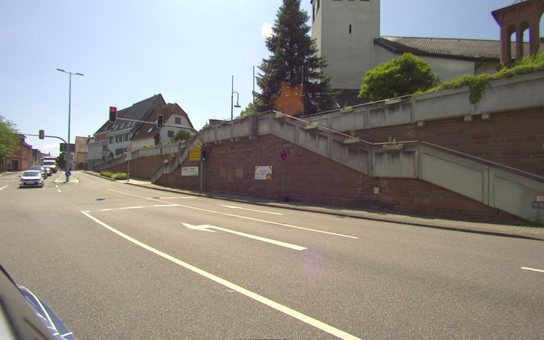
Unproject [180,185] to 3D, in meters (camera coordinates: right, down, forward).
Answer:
(-8.57, 1.52, 27.64)

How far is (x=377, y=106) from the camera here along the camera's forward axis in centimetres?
1527

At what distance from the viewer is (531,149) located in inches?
422

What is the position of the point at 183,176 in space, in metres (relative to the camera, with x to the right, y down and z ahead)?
(-8.10, 0.64, 27.08)

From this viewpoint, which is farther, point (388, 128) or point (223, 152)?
point (223, 152)

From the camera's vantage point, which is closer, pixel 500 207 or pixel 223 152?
pixel 500 207

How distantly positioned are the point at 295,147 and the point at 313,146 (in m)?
1.40

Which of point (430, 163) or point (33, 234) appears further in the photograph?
point (430, 163)

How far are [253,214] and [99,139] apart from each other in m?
75.7

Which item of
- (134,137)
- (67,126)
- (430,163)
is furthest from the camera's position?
(134,137)

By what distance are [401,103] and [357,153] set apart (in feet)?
12.8

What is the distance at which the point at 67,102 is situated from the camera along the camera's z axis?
31711 mm

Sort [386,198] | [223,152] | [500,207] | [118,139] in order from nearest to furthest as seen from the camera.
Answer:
[500,207] < [386,198] < [223,152] < [118,139]

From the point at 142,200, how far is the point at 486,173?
17.0m

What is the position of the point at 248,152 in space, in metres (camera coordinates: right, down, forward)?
(-1.34, -1.14, 19.54)

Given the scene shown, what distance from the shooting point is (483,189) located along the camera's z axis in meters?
9.48

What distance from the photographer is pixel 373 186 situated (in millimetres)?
12629

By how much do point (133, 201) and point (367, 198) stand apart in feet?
40.9

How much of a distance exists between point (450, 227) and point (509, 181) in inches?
98.3

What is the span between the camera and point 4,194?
20.1 meters

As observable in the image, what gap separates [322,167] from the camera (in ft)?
48.5

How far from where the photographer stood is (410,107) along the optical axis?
45.8 feet

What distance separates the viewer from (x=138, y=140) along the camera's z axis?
180ft
